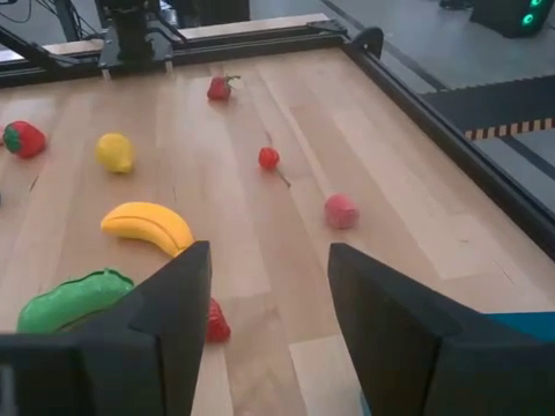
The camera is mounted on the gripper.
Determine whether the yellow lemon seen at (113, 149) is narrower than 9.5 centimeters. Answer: Yep.
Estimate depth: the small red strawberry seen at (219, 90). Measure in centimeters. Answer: Roughly 55.6 centimeters.
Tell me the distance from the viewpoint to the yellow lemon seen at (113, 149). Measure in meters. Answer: Roughly 0.423 meters.
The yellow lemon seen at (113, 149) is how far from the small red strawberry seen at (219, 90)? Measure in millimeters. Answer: Roughly 206 millimeters.
